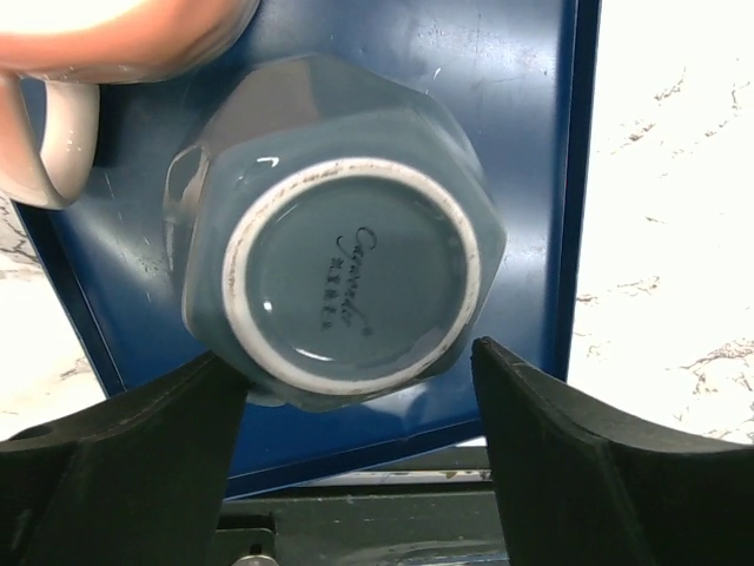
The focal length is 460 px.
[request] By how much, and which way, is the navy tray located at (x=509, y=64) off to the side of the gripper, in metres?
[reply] The left/right gap between the gripper fingers and the navy tray located at (x=509, y=64) measures 0.058 metres to the right.
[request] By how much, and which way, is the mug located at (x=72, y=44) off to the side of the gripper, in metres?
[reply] The left/right gap between the gripper fingers and the mug located at (x=72, y=44) measures 0.048 metres to the left.
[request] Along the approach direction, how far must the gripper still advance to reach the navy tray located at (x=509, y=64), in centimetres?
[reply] Looking down the gripper's axis, the fingertips are behind the navy tray located at (x=509, y=64) by 10.3 centimetres.
